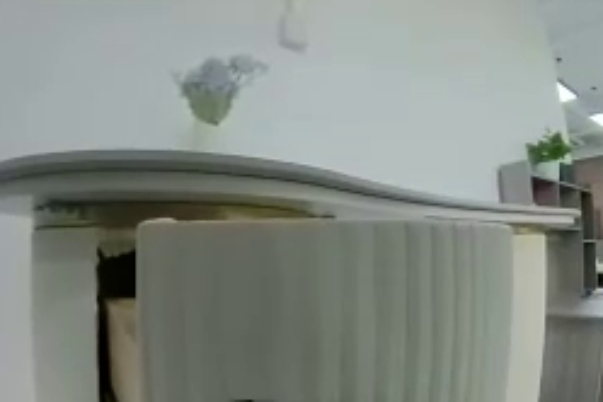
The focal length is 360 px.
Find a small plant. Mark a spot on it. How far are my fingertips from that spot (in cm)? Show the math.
Where the fingertips would meet: pixel (281, 386), depth ≈ 11.0 cm
Small plant: pixel (209, 85), depth ≈ 68.2 cm
Forward = object depth - fingertip depth = 68.2 - 11.0 = 57.2 cm
Right of the fingertips ≈ -9.9 cm
Down from the fingertips ≈ -31.3 cm
Distance = √(forward² + right² + down²) = √(57.2² + (-9.9)² + (-31.3)²) = 66.0 cm
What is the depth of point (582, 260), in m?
1.504
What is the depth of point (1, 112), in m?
0.733
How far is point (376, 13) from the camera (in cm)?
122.2
